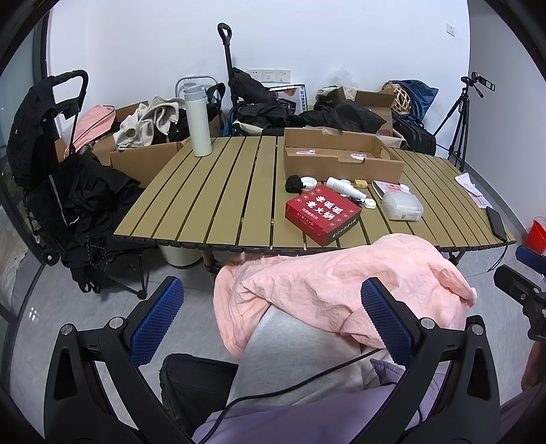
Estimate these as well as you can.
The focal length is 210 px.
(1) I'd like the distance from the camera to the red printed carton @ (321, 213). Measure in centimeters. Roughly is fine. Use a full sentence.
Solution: Along the camera's viewing axis, the red printed carton @ (321, 213) is 36 cm out.
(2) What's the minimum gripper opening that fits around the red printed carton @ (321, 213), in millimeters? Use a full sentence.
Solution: Measured across, the red printed carton @ (321, 213) comes to 108 mm.
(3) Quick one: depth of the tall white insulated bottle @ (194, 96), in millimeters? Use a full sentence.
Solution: Along the camera's viewing axis, the tall white insulated bottle @ (194, 96) is 489 mm out.
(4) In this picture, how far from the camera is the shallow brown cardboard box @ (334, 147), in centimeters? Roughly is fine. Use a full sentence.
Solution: The shallow brown cardboard box @ (334, 147) is at a depth of 64 cm.
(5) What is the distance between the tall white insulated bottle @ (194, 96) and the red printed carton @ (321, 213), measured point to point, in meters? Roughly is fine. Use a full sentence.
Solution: The actual distance between the tall white insulated bottle @ (194, 96) and the red printed carton @ (321, 213) is close to 0.47 m.
